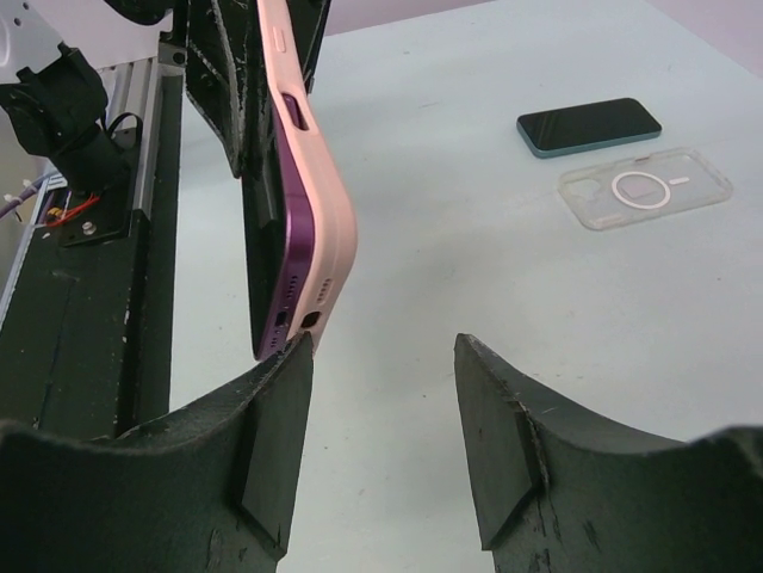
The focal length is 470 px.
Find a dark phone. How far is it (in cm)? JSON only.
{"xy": [615, 122], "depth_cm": 51.8}
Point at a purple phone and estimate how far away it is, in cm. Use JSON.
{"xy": [298, 214], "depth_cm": 12.2}
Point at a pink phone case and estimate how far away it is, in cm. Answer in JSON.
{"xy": [335, 250], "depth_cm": 12.3}
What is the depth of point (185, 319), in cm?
41.9
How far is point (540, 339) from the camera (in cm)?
37.0
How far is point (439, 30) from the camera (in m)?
0.703
